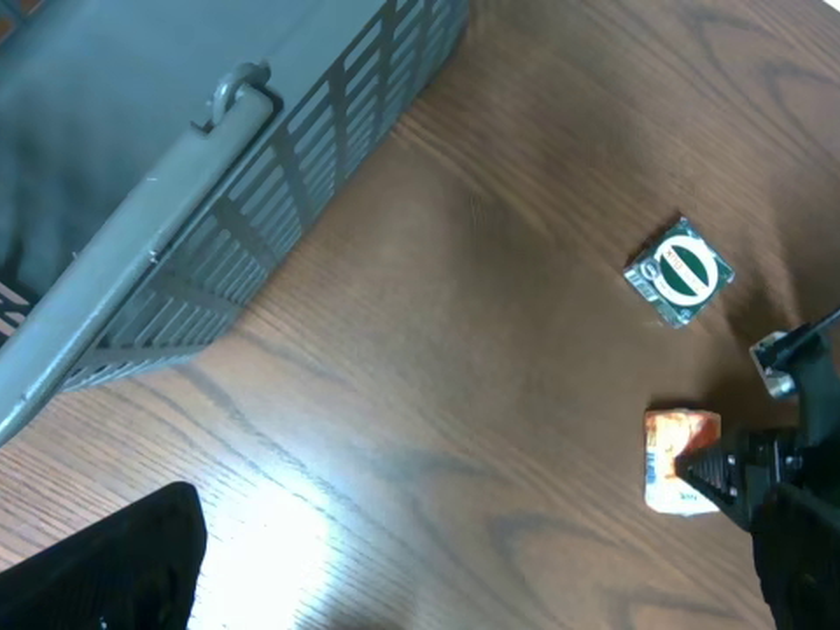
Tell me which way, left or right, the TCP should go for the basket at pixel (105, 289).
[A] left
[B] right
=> [A]
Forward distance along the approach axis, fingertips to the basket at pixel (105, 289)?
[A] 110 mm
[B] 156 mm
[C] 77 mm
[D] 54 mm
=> [C]
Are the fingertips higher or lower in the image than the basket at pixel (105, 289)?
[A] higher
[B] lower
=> [B]
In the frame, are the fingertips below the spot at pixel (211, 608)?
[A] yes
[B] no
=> [B]
